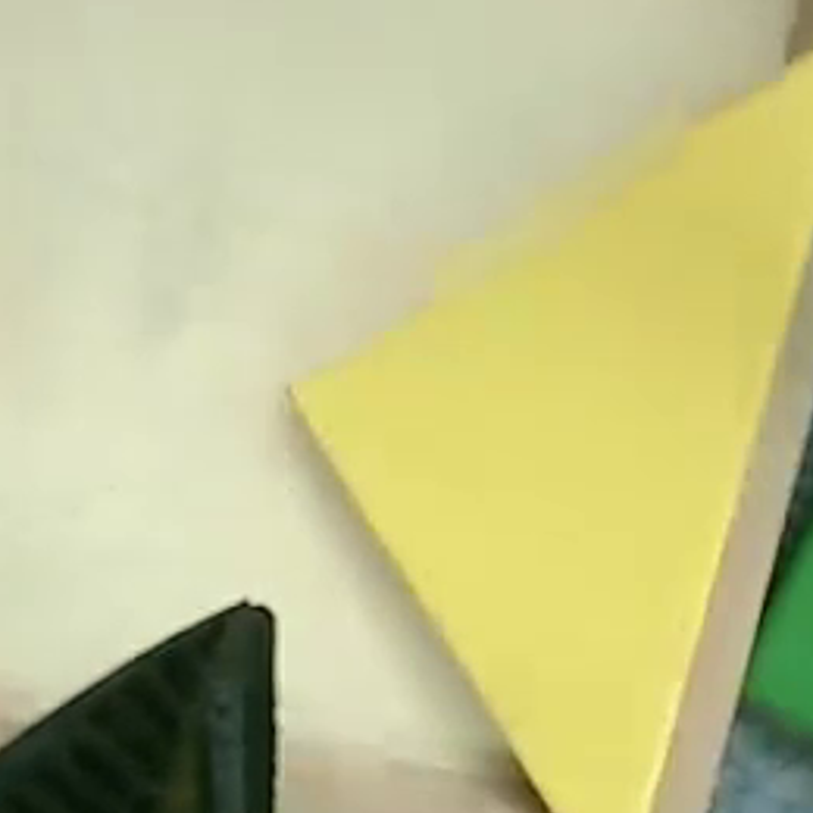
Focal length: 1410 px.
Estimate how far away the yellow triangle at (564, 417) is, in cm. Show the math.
Physical size ≈ 4.4 cm
Opposite edges: (350, 356), (744, 468)
Size in the image = √((744 - 350)² + (468 - 356)²) = 410 px
Depth = focal length × physical size / size in the image = 1410 × 4.4 / 410 = 15.1 cm
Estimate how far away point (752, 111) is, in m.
0.143
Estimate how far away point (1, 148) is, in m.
0.156
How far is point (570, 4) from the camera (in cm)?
14.8
